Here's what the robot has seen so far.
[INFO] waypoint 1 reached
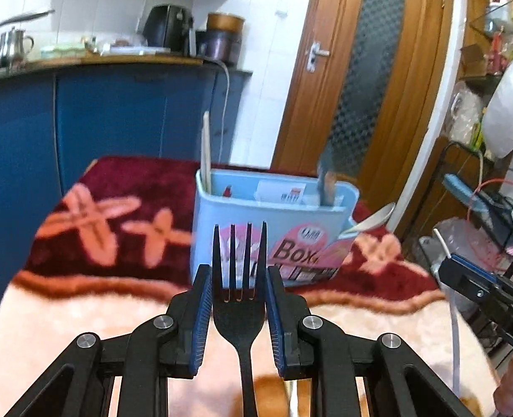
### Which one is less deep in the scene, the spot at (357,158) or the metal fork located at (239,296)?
The metal fork located at (239,296).

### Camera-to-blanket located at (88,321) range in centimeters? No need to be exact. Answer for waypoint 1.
18 cm.

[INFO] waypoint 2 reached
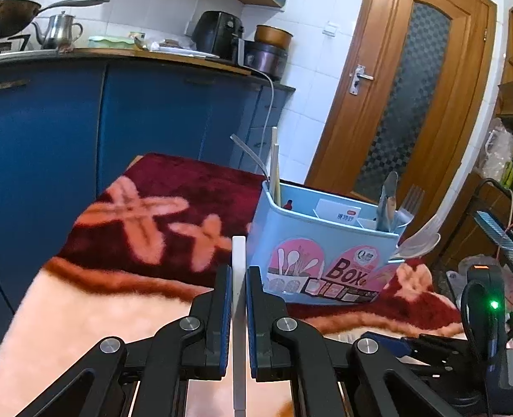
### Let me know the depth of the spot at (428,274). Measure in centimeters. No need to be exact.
40 cm.

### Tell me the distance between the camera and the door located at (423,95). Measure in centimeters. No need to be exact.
114 cm.

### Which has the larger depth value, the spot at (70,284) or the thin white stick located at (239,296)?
The spot at (70,284).

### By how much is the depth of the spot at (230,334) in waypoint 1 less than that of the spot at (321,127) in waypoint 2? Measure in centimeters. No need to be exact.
141 cm.

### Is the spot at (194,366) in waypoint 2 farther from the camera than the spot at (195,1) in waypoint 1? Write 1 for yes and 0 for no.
0

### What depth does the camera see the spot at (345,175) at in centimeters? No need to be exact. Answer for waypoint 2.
147 cm.

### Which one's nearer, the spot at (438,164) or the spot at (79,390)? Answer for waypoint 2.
The spot at (79,390).

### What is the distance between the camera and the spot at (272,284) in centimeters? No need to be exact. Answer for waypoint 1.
11 cm.

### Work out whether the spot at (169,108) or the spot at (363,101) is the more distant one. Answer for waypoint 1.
The spot at (363,101).

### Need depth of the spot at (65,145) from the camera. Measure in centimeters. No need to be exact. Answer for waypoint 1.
54 cm.

